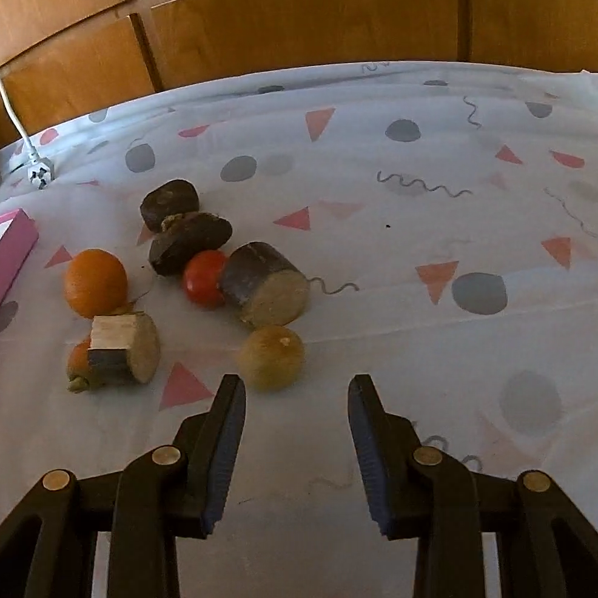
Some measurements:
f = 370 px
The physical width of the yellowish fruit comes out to 1.1 inches.
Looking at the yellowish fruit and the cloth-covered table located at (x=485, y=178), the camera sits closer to the yellowish fruit.
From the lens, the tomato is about 7.2 inches away.
